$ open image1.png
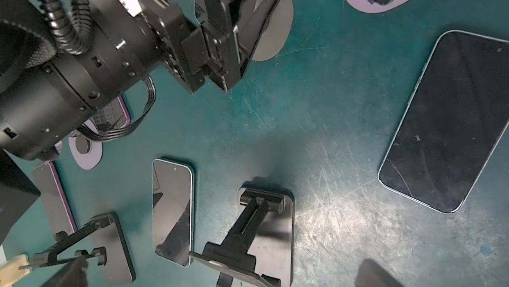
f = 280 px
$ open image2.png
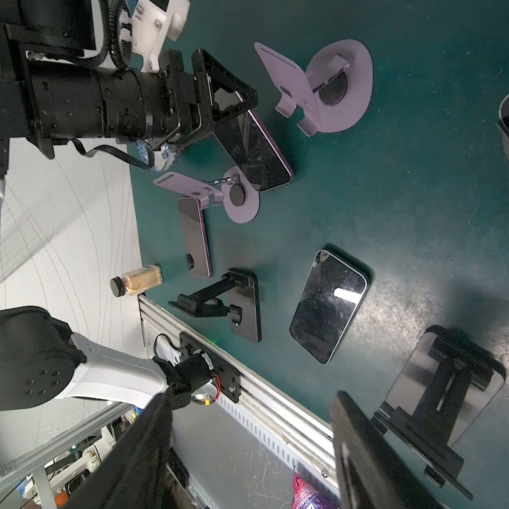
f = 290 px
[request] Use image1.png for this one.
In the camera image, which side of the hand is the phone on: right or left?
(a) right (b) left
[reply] a
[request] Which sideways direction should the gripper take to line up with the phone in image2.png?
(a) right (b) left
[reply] a
